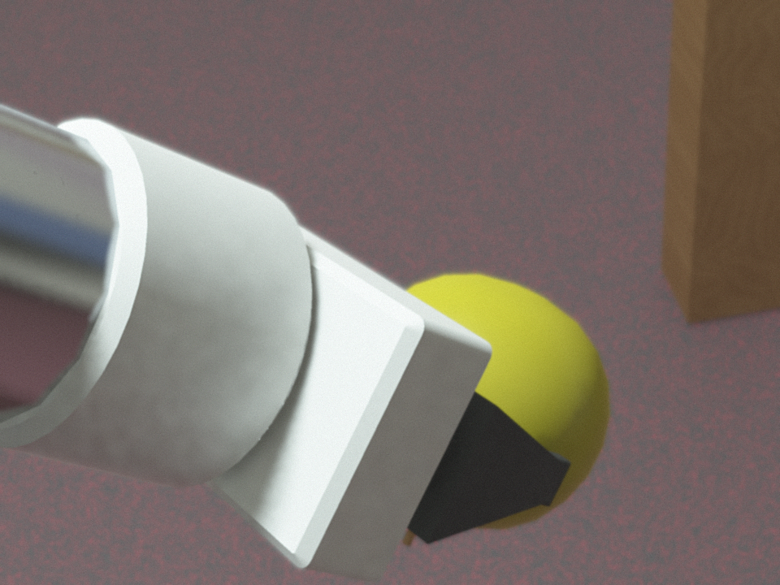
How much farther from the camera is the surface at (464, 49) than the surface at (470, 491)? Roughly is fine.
1.84 meters more distance.
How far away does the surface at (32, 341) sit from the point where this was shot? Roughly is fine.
Depth: 0.29 meters.
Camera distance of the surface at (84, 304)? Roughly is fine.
Depth: 0.29 meters.
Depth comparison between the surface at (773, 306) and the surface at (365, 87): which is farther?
The surface at (365, 87) is further away.
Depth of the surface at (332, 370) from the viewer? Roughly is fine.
Roughly 0.32 meters.
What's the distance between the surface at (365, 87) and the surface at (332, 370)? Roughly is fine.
approx 1.83 meters
